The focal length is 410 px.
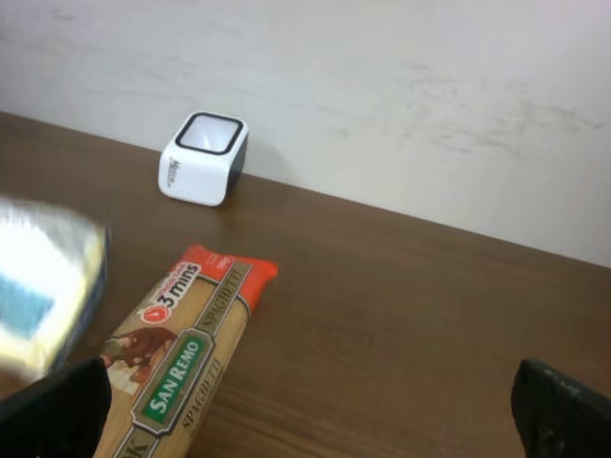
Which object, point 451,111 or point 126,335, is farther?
point 451,111

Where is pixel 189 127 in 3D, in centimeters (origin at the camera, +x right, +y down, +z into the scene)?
(-16.0, -14.0, 57.0)

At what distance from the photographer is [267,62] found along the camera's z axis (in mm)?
585

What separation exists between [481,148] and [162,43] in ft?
1.594

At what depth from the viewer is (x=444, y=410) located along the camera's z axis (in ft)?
1.049

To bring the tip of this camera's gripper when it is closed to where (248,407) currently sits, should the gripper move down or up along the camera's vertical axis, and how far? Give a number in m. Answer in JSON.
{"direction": "down", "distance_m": 0.092}

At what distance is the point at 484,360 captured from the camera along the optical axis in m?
0.378

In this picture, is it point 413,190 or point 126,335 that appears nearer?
point 126,335

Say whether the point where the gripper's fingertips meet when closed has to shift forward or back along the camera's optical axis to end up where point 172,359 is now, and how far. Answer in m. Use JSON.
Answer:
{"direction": "forward", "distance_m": 0.179}

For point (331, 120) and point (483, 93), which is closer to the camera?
point (483, 93)

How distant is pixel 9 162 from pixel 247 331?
17.35 inches

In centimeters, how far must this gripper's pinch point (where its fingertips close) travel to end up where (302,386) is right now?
23.8

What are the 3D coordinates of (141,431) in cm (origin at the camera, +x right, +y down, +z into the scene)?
(-9.1, 11.3, 23.0)

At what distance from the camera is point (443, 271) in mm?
506

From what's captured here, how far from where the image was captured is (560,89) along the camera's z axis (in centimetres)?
51.3

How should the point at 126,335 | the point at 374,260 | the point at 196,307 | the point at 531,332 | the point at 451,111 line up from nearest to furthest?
the point at 126,335, the point at 196,307, the point at 531,332, the point at 374,260, the point at 451,111

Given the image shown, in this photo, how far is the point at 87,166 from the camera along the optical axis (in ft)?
1.922

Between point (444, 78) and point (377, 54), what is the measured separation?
0.310 ft

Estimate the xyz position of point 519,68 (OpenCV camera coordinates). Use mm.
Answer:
(271, -203, 513)

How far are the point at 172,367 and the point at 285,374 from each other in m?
0.093

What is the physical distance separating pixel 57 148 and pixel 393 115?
0.503 metres

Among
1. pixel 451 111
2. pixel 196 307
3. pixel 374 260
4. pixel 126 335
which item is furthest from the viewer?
pixel 451 111

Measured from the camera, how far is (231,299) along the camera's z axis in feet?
1.107

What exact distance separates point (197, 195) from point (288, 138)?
17.1 centimetres

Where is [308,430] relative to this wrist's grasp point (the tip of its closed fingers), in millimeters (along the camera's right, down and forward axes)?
(2, 104, 188)

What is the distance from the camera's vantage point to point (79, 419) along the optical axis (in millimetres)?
84

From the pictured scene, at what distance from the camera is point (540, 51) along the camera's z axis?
0.500 metres
